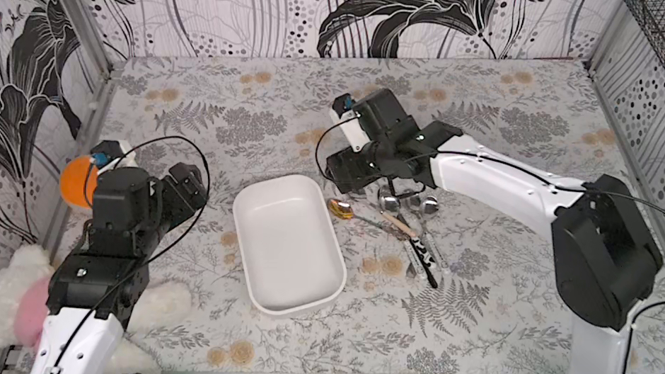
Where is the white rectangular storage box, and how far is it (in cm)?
(291, 245), 94.0 cm
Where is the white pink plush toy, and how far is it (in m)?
(18, 299), 0.778 m
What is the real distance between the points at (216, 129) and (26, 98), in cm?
36.4
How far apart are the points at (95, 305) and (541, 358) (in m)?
0.679
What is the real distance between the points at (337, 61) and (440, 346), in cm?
67.2
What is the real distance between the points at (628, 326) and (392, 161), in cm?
32.0
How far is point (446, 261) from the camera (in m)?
0.920
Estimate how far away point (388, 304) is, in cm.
87.8
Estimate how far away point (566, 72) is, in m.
1.227
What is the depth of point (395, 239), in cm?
94.4
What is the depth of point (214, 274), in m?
0.914
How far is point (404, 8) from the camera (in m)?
1.158
